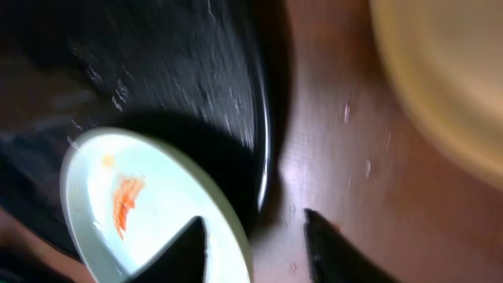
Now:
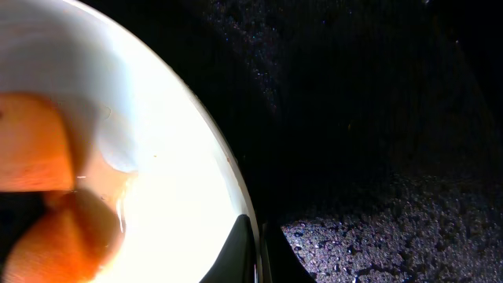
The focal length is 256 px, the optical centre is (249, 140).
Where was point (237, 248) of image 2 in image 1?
on the gripper
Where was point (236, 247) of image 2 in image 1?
on the gripper
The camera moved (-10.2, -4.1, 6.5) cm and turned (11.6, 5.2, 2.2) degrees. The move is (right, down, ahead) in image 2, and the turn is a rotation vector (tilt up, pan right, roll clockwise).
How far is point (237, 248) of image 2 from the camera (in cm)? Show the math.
Match in image 1: it moves with the camera, so can't triangulate
Depth by eye ≈ 7.1 cm
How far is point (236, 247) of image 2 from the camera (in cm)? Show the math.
Match in image 1: it moves with the camera, so can't triangulate
Depth by eye ≈ 7.1 cm
